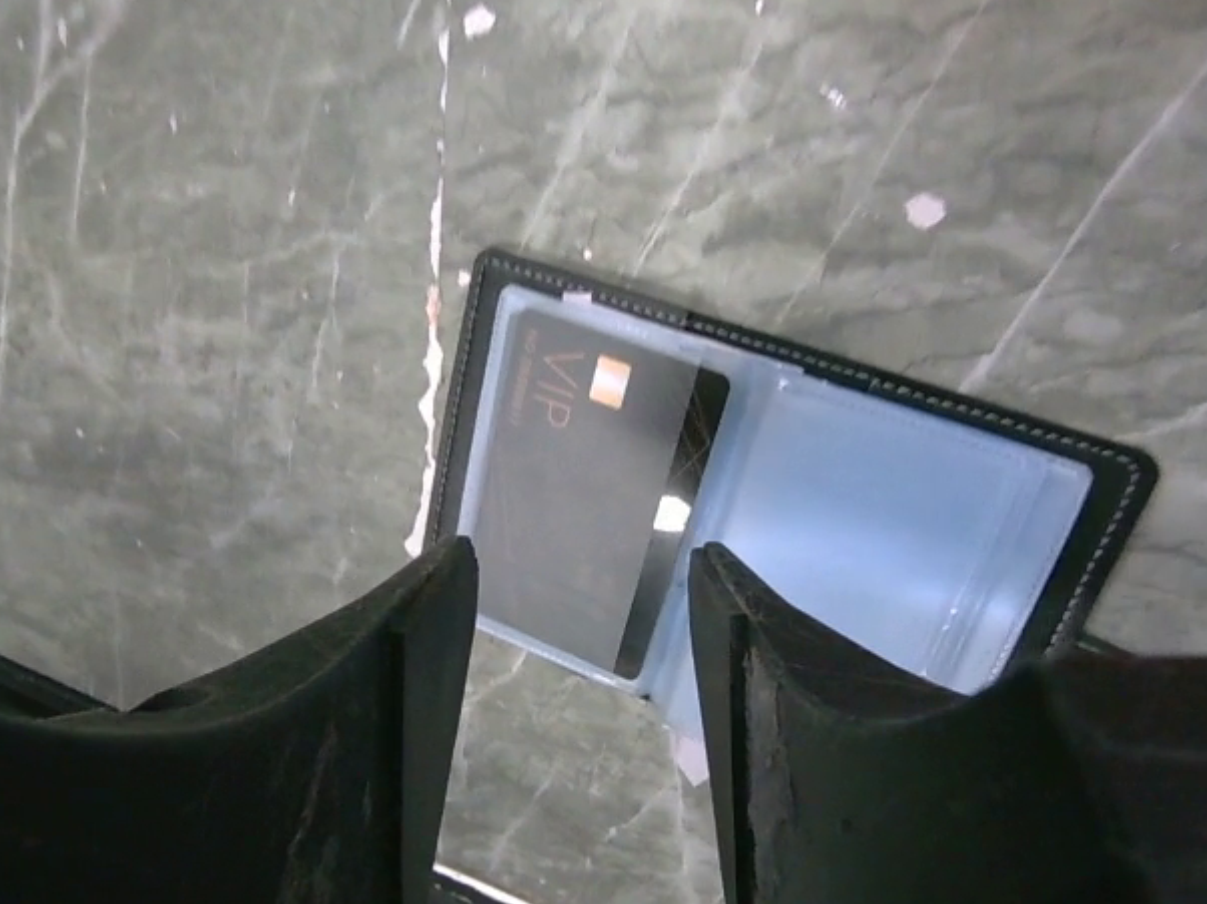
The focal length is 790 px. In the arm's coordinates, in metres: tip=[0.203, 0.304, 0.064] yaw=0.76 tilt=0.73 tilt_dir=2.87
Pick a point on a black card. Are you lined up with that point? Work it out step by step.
Black card: pixel (600, 456)
Where the gripper would land if lowered straight down: (685, 480)
Gap right in the image ≈ -0.023 m
Gap up in the image ≈ 0.003 m
Image right, in the arm's axes = (cos(yaw), sin(yaw)) = (cos(0.76), sin(0.76)) = (0.725, 0.689)
Image up, in the arm's axes = (-sin(yaw), cos(yaw)) = (-0.689, 0.725)
Move = gap right × image right + gap up × image up = -0.023 × (0.725, 0.689) + 0.003 × (-0.689, 0.725) = (-0.019, -0.014) m
New position = tip + move = (0.203, 0.304) + (-0.019, -0.014) = (0.184, 0.290) m
Distance to move = √((-0.019)² + (-0.014)²) = 0.024 m
Lined up (within 0.02 m)? 0.024 ≥ 0.02, so no
